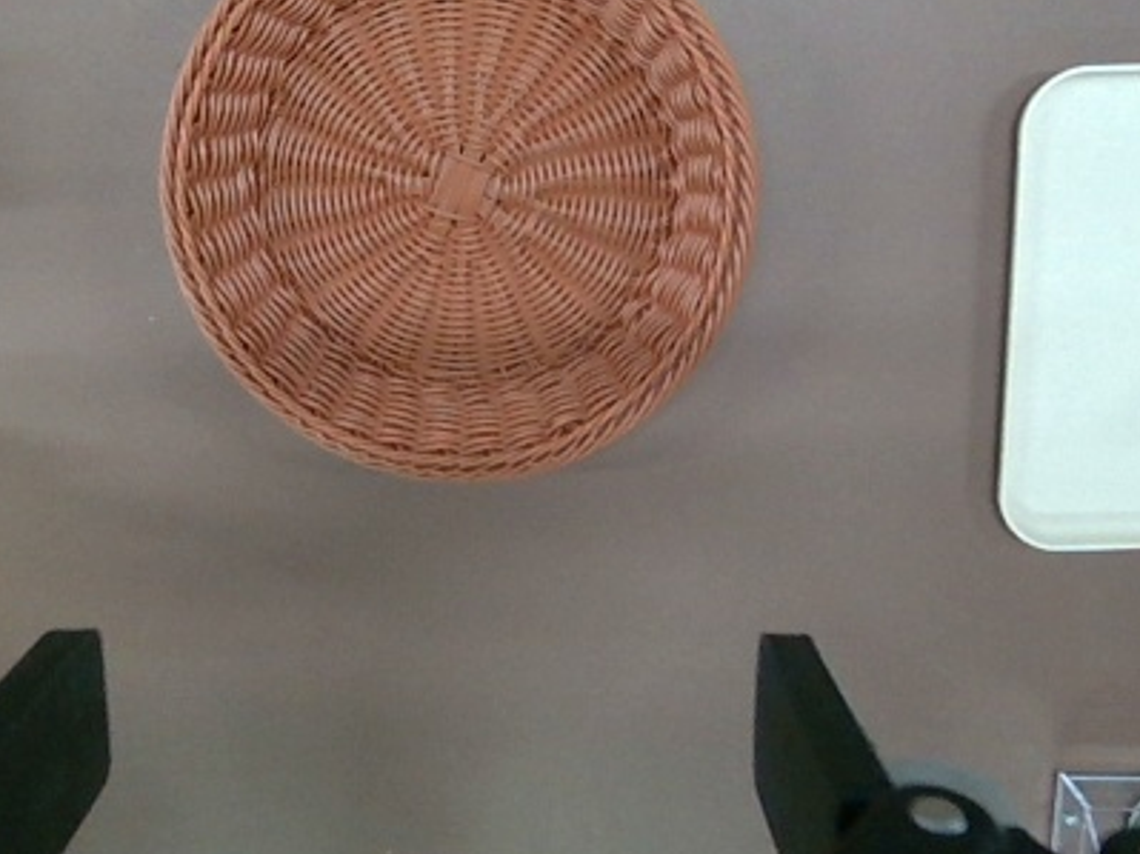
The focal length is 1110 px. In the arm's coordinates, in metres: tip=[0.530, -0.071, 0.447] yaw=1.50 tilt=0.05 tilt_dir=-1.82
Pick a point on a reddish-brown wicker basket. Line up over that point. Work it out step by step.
Reddish-brown wicker basket: pixel (461, 167)
Where the gripper would land: (530, 265)
Offset right in the image ≈ -0.036 m
Offset up in the image ≈ 0.053 m
Image right, in the arm's axes = (cos(yaw), sin(yaw)) = (cos(1.50), sin(1.50)) = (0.071, 0.997)
Image up, in the arm's axes = (-sin(yaw), cos(yaw)) = (-0.997, 0.071)
Move = offset right · image right + offset up · image up = -0.036 · (0.071, 0.997) + 0.053 · (-0.997, 0.071) = (-0.055, -0.032) m
Goal = tip + move = (0.530, -0.071) + (-0.055, -0.032) = (0.475, -0.103) m
Distance to move = √((-0.055)² + (-0.032)²) = 0.064 m
Lined up already (within 0.02 m)? 0.064 ≥ 0.02, so no
